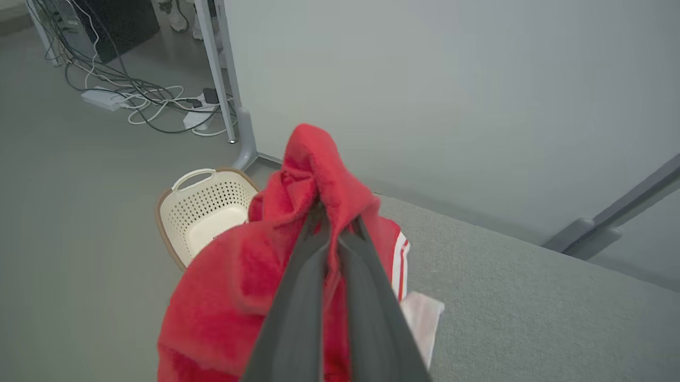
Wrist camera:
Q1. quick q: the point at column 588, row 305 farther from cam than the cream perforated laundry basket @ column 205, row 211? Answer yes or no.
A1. no

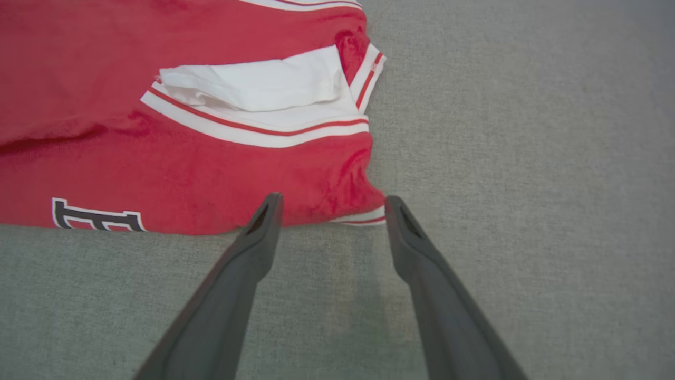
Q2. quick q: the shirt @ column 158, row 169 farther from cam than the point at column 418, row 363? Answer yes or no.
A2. yes

